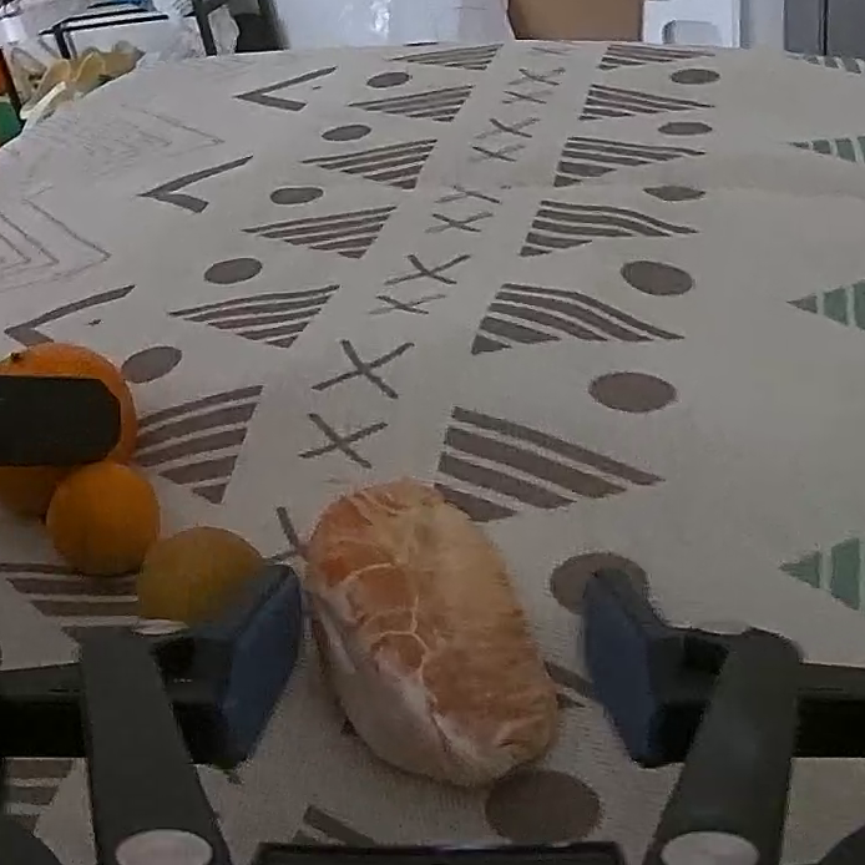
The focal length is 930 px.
Input: Suppose the frame gets spun around a half turn. Would the small orange fruit near (104, 517) then be to the right or left of the peeled pale segment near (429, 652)?
Output: Right.
Input: To protect a centred gripper from the small orange fruit near (104, 517), on which side should a bumper pad go, right or left?
Output: Left.
Input: From the camera's view, does putting your hand on the right side of the brown fruit near (195, 573) and pushing move the brown fruit near (195, 573) toward the peeled pale segment?
Output: No.
Input: Which side of the brown fruit near (195, 573) do I nudge, left or right, so it ends up farther from the middle of the image?
Output: Right.
